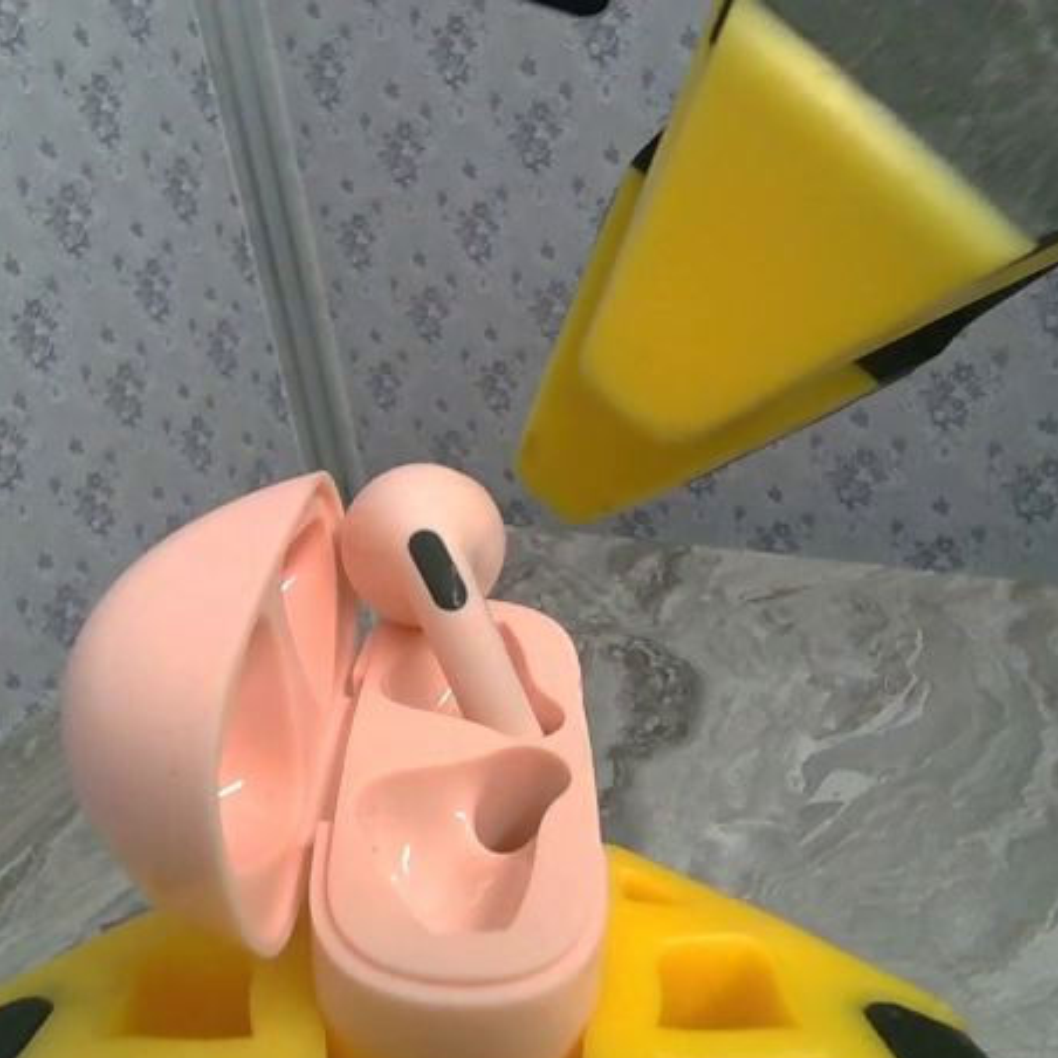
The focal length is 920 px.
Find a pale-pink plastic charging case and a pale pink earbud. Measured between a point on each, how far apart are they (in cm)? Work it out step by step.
Pale-pink plastic charging case: pixel (258, 761), depth ≈ 6.6 cm
Pale pink earbud: pixel (424, 532), depth ≈ 8.1 cm
Offset across the image ≈ 2.1 cm
Depth offset = 8.1 - 6.6 = 1.5 cm
Distance = √(offset across the image² + depth offset²) = √(2.1² + 1.5²) = 2.6 cm
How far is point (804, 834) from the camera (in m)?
0.434
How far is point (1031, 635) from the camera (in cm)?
53.7
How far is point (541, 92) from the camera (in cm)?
65.9
